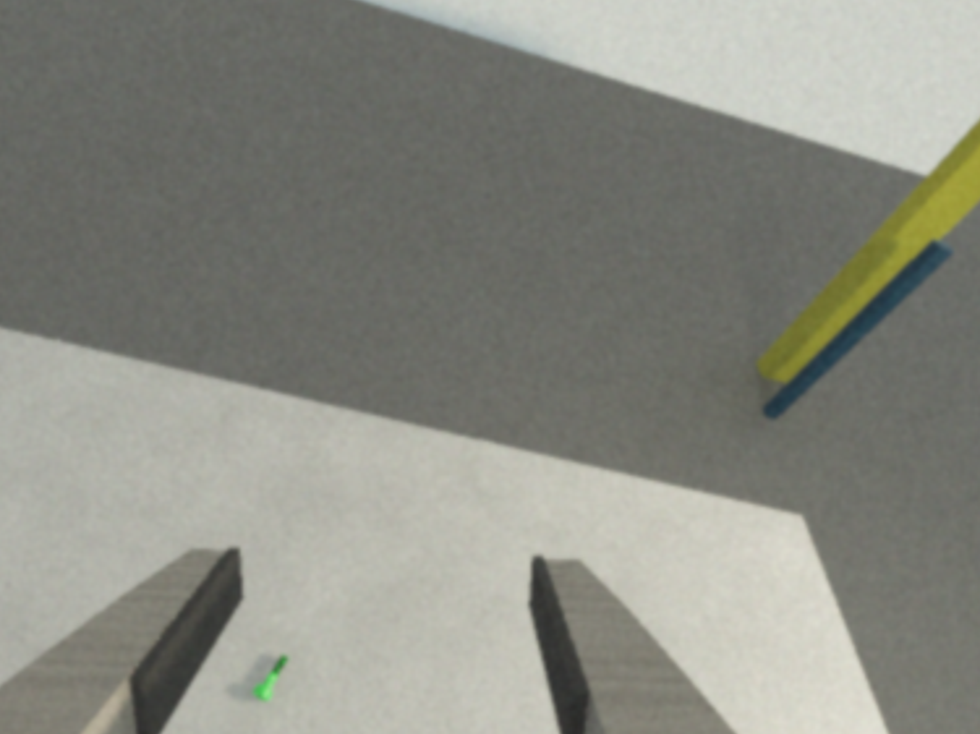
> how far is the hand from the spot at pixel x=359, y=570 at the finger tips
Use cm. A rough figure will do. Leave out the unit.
26
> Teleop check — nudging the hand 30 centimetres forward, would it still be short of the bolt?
No.
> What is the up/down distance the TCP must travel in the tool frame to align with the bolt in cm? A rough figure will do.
15 down
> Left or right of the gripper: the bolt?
left
